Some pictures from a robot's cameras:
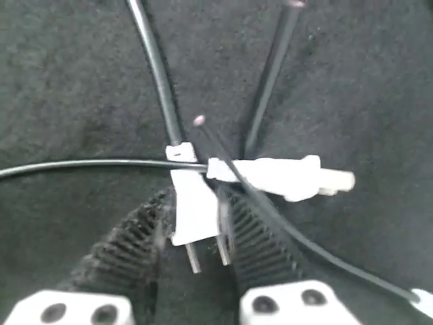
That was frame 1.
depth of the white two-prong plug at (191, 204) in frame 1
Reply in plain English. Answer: 119 millimetres or so.
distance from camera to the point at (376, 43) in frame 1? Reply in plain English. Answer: Roughly 114 millimetres from the viewpoint.
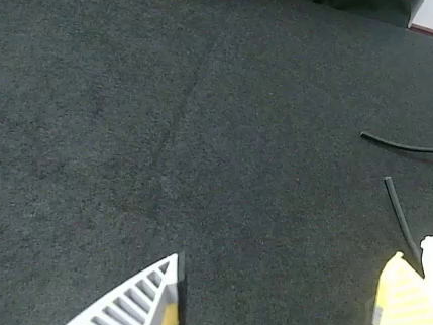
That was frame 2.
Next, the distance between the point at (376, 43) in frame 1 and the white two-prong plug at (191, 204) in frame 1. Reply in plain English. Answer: roughly 92 millimetres
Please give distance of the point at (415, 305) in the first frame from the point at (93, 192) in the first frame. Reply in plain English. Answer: Roughly 152 millimetres in a straight line.
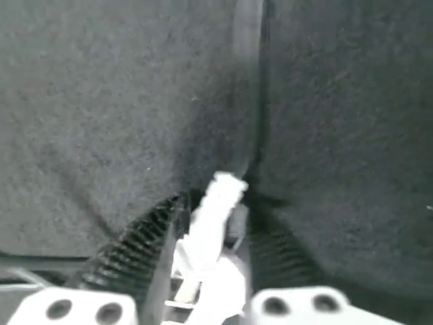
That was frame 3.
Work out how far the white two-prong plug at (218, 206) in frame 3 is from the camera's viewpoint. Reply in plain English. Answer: The camera is 114 millimetres from the white two-prong plug at (218, 206) in frame 3.
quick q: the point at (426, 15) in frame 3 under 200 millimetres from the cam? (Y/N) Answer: Y
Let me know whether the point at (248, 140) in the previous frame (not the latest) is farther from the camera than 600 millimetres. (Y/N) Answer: N
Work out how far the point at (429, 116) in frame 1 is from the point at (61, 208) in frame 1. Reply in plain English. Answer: I get 148 millimetres.
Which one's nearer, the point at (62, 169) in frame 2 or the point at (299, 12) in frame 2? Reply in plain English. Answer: The nearer one is the point at (62, 169) in frame 2.
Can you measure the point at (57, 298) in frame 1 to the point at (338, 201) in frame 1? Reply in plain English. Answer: Close to 105 millimetres.
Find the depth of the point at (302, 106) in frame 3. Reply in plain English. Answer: Roughly 101 millimetres.
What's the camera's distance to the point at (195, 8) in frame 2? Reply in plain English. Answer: 396 millimetres, roughly.
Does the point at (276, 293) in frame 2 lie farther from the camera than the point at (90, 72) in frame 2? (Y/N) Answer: N
